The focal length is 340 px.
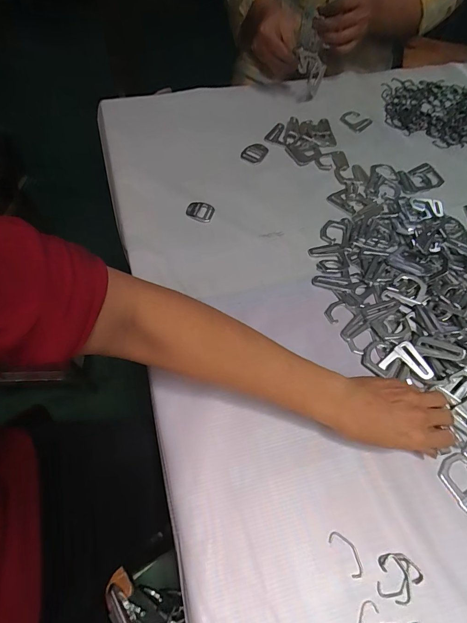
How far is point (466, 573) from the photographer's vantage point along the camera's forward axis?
12.06 inches

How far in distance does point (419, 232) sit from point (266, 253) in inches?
8.86

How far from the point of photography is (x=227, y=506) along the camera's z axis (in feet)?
1.049

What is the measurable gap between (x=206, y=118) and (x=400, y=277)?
21.84 inches

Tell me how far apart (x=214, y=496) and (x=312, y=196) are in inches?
17.41

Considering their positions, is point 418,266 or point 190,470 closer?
point 190,470

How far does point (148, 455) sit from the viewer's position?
395 millimetres

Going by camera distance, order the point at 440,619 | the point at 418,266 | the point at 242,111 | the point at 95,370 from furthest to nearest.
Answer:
the point at 95,370
the point at 242,111
the point at 418,266
the point at 440,619

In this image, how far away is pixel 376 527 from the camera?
0.318 meters

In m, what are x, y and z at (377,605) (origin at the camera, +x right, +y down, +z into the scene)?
(0.124, 0.254, 0.288)

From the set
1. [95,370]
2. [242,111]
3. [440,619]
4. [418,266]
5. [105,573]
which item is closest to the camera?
[440,619]

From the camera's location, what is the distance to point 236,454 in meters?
0.337

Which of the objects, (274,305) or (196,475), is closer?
(196,475)

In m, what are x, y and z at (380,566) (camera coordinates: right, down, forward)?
(0.131, 0.229, 0.302)

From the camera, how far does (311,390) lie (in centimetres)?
30.5

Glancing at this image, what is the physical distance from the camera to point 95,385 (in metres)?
1.173

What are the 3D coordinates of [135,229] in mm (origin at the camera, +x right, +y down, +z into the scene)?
(-137, -113, 482)

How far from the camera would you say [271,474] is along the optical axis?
0.334 meters

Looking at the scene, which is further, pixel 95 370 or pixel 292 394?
pixel 95 370

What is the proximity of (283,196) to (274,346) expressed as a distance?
1.045ft

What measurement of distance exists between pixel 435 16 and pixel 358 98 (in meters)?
0.316

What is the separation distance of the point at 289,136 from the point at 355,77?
275 millimetres

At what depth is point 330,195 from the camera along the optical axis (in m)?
0.550
